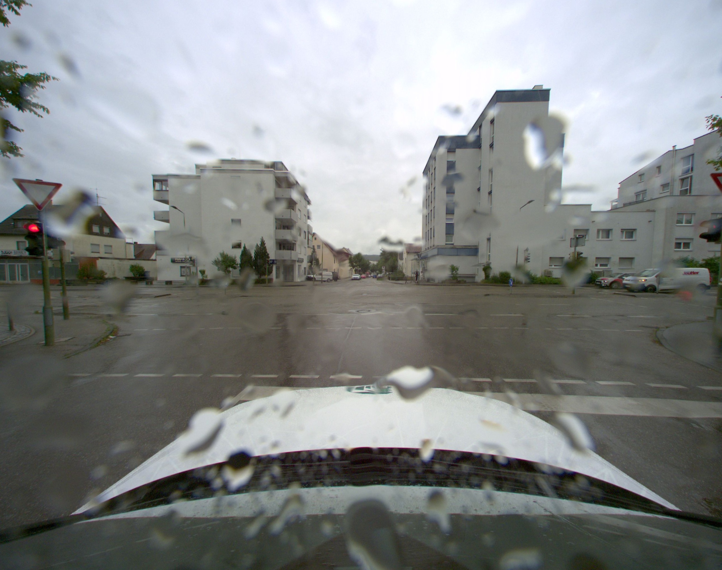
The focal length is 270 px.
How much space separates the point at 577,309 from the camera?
13.7 meters

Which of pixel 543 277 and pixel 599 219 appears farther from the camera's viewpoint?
pixel 599 219

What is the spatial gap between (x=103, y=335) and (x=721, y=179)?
1691 cm

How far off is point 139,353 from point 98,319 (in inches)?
348

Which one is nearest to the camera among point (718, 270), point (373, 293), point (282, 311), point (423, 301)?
point (282, 311)

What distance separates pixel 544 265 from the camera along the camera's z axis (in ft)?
105

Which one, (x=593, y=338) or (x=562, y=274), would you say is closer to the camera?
(x=593, y=338)

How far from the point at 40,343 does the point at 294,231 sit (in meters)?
31.8

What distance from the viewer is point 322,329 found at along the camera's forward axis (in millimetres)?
9069

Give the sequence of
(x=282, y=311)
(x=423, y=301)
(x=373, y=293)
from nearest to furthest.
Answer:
1. (x=282, y=311)
2. (x=423, y=301)
3. (x=373, y=293)

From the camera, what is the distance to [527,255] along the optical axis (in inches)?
1128

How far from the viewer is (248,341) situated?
288 inches

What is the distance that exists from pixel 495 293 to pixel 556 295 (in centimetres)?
399

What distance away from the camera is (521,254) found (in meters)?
31.6

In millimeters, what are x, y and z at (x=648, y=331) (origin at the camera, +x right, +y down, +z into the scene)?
(8944, 1508, 8555)

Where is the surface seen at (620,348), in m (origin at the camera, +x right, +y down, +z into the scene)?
(6.01, 1.52, 6.38)

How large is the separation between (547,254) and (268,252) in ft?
113

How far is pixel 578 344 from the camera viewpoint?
678cm

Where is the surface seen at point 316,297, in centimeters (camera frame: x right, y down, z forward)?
(-361, 102, 1983)

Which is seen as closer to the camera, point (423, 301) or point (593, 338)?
point (593, 338)

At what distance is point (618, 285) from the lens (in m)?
24.1

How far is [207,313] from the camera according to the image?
13317 millimetres

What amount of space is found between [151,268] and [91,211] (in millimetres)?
45987
